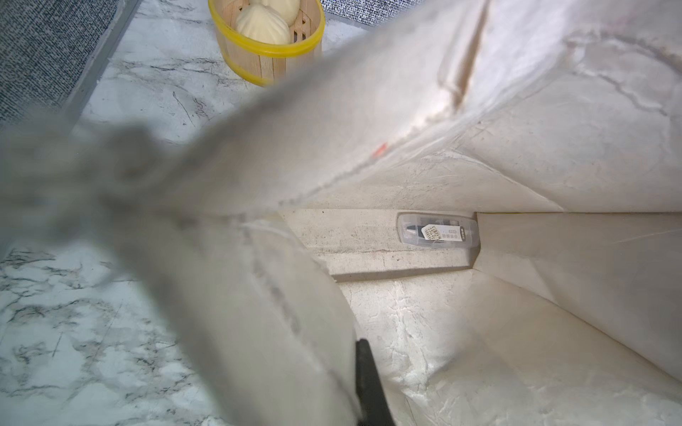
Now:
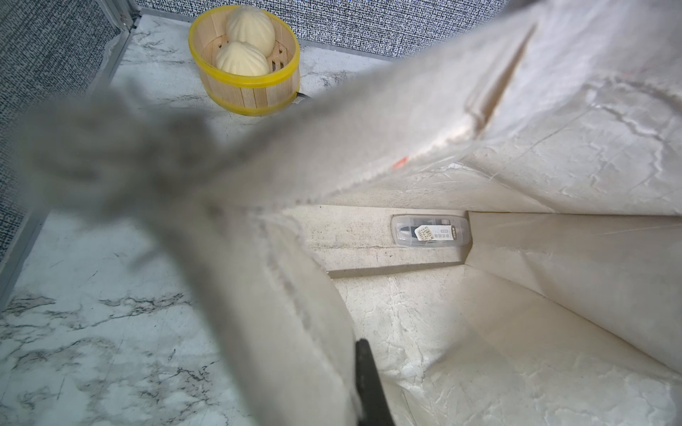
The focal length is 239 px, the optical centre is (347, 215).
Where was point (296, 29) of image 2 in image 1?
[322, 0]
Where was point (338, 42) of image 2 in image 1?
[364, 18]
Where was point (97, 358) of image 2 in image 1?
[95, 320]
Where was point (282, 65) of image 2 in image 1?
[305, 36]
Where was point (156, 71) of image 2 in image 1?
[171, 29]
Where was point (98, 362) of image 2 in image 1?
[96, 324]
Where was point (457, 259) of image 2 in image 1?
[466, 263]
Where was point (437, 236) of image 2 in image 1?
[445, 236]
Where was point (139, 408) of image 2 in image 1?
[134, 374]
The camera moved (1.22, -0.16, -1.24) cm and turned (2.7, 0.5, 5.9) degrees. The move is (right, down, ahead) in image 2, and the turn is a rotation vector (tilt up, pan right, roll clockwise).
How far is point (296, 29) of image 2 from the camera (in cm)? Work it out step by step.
In image 1: (322, 0)
Lens distortion: small, but non-square pixels can throw off triangulation
Depth by eye ≈ 49.4 cm
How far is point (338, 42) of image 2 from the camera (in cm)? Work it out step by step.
In image 1: (364, 18)
Lens distortion: small, but non-square pixels can throw off triangulation
Depth by eye ≈ 52.0 cm
